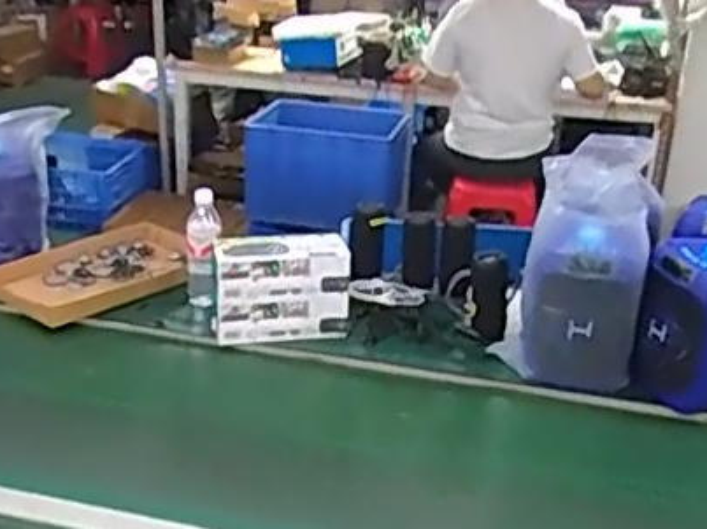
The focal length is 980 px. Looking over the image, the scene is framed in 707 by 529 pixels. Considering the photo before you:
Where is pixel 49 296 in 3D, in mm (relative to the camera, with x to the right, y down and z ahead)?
(-633, 68, 2030)

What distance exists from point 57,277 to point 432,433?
883 millimetres

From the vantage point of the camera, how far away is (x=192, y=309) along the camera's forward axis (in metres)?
1.936

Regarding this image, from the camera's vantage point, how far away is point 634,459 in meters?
1.638

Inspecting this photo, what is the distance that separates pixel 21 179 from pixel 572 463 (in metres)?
1.294

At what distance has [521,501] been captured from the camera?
5.142ft

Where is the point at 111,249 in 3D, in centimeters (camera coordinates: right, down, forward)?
(-52.2, -3.2, 210.2)

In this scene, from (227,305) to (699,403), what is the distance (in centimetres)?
81.9

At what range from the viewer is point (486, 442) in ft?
5.397

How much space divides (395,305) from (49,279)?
2.361 ft

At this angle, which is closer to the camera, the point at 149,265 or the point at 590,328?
the point at 590,328

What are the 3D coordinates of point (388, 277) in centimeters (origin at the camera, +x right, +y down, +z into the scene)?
(7.2, 2.7, 203.6)

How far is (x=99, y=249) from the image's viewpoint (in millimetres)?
2097

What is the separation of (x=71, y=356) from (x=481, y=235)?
969mm

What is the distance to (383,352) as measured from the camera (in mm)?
1799

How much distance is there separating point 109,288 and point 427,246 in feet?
2.167

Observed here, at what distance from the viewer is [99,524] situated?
4.238 ft

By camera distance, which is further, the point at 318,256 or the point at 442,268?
the point at 442,268

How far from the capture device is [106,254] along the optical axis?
6.863 ft

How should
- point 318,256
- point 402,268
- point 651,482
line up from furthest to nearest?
point 402,268
point 318,256
point 651,482

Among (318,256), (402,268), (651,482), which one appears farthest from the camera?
(402,268)

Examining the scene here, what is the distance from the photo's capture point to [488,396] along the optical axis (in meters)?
1.735

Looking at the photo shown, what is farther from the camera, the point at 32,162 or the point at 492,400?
the point at 32,162
